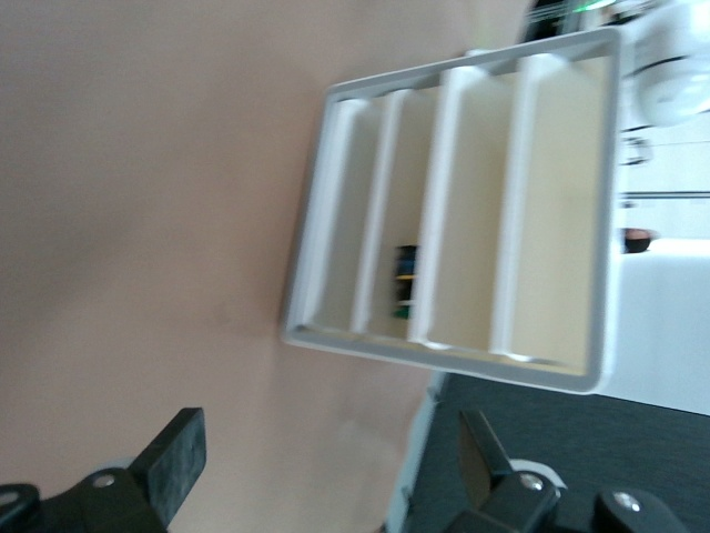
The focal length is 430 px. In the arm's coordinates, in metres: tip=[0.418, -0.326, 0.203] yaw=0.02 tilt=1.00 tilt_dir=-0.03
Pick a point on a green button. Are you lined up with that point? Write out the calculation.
Green button: pixel (406, 279)
Where the gripper would land, going straight down: (70, 349)
Offset right in the picture ≈ 0.282 m
Offset up in the picture ≈ 0.014 m
Picture right, in the arm's axes = (cos(yaw), sin(yaw)) = (cos(0.02), sin(0.02)) = (1.000, 0.020)
Picture up, in the arm's axes = (-sin(yaw), cos(yaw)) = (-0.020, 1.000)
Move = offset right × picture right + offset up × picture up = 0.282 × (1.000, 0.020) + 0.014 × (-0.020, 1.000) = (0.282, 0.020) m
Target = tip + move = (0.418, -0.326) + (0.282, 0.020) = (0.700, -0.306) m
Distance to move = √(0.282² + 0.020²) = 0.283 m
Lined up (within 0.02 m)? 0.283 ≥ 0.02, so no
